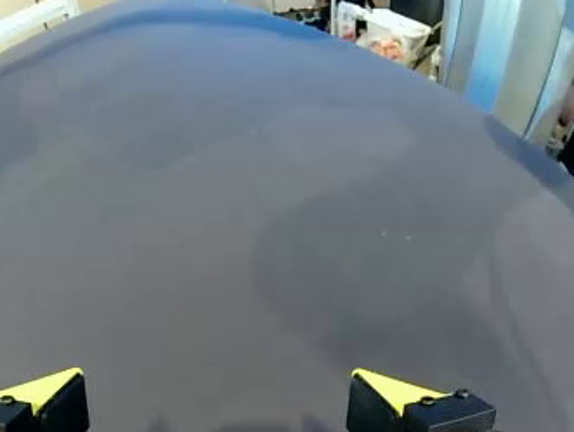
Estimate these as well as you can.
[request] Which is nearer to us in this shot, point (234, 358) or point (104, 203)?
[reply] point (234, 358)
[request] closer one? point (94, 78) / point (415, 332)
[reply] point (415, 332)
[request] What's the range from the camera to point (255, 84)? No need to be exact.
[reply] 46 cm
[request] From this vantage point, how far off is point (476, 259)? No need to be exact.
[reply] 28 cm
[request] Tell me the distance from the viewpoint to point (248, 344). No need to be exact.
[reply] 23 cm
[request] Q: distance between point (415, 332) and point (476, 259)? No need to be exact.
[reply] 9 cm
